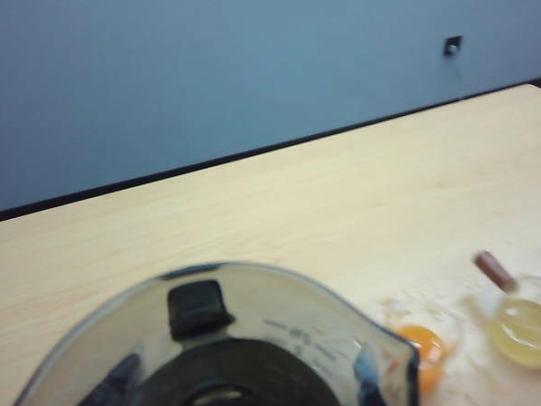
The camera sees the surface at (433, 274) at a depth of 45.1 cm.
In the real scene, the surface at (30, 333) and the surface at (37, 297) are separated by 4.9 cm, point to point.
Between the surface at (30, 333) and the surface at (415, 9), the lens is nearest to the surface at (30, 333).
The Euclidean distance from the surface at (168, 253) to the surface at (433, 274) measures 31.1 cm.
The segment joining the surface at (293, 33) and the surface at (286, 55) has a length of 7.2 cm.
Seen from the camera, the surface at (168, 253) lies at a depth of 51.1 cm.
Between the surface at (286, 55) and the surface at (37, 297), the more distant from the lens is the surface at (286, 55).
